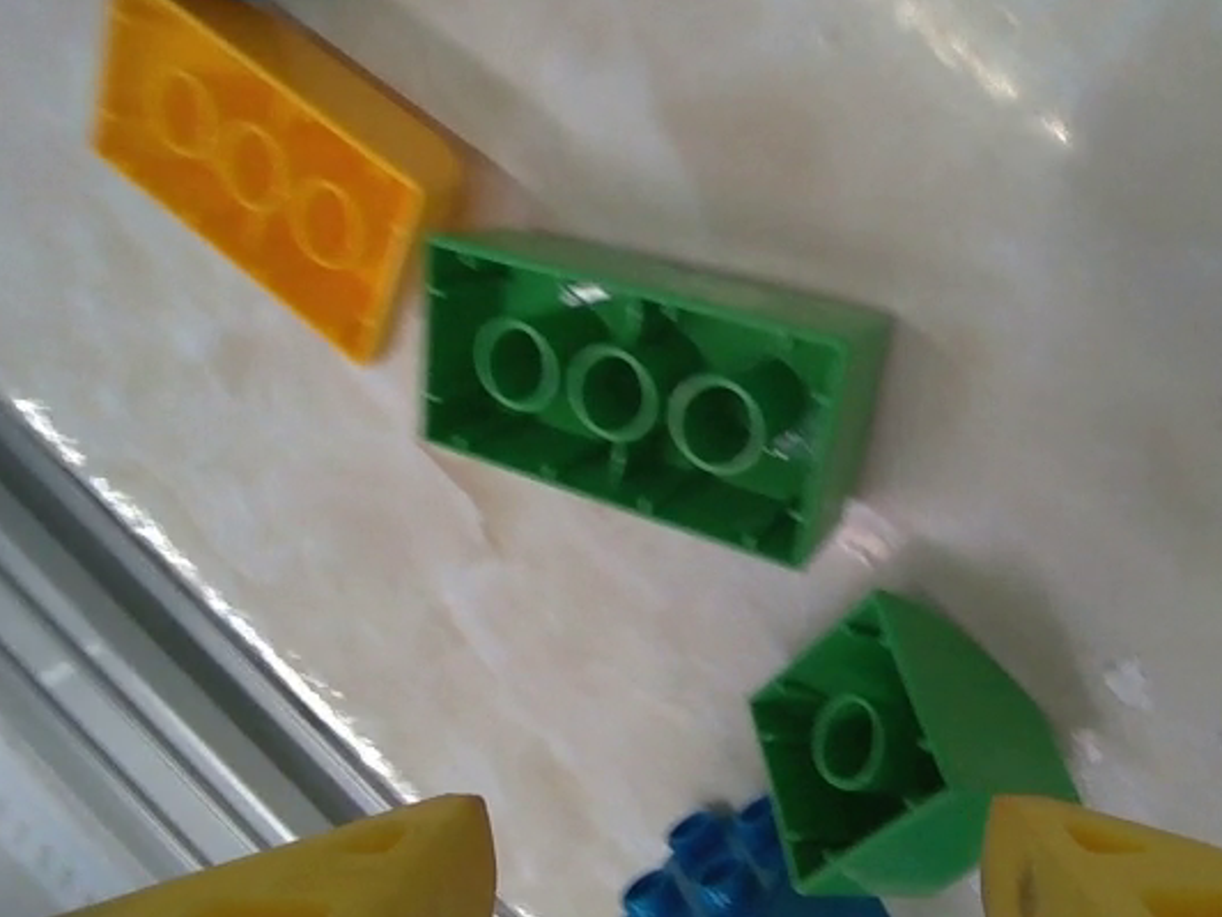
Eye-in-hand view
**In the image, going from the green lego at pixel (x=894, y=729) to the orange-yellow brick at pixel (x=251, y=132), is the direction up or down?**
up

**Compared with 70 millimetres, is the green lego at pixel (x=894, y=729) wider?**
No

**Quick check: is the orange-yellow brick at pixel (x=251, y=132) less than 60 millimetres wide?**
Yes

